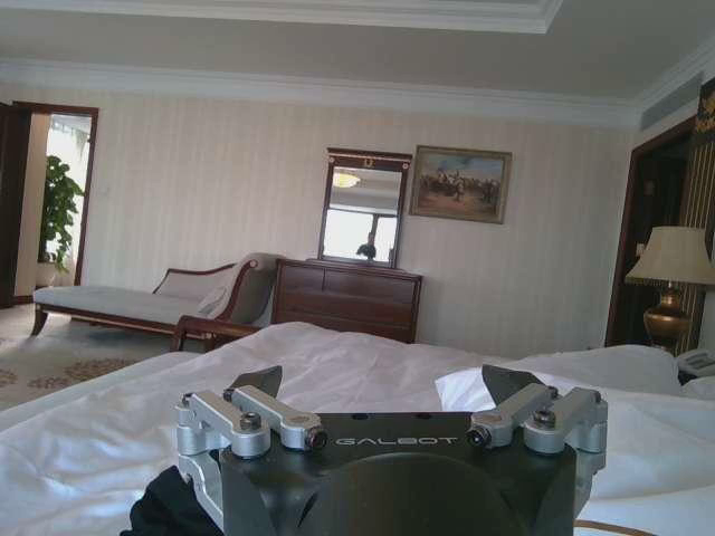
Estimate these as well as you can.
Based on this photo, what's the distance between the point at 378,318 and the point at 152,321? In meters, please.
About 1.65 metres
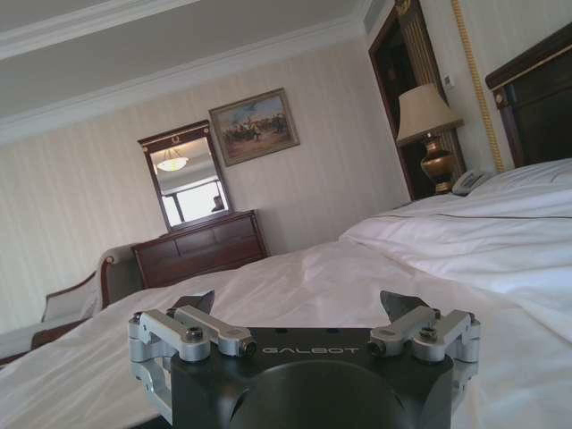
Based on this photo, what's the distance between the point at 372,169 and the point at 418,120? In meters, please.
About 1.33 metres
